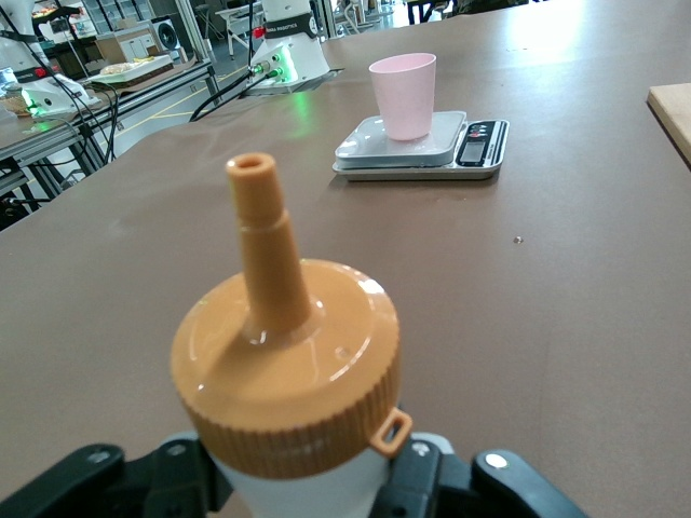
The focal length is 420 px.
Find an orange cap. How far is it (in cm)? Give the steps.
Location: (286, 366)
Endpoints: (257, 153), (303, 476)
Size in pixels = √((303 − 257)² + (476 − 153)²) = 326 px
Real size ≈ 7.0 cm
Distance = focal length × real size ÷ size in pixels = 420 × 7.0 ÷ 326 = 9.0 cm
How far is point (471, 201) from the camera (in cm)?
43.6
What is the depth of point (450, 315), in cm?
30.9
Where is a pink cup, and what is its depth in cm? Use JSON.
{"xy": [402, 78], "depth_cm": 44.6}
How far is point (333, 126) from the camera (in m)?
0.72
